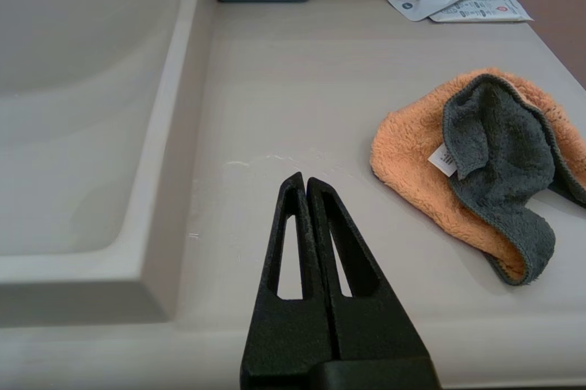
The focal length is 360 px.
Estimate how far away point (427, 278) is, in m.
0.227
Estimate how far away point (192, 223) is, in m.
0.251
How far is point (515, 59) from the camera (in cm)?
33.7
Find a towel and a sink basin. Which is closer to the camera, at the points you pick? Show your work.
Towel: at (519, 150), depth ≈ 24.4 cm
Sink basin: at (55, 75), depth ≈ 38.5 cm
Comparison: 24.4 < 38.5
Closer: towel
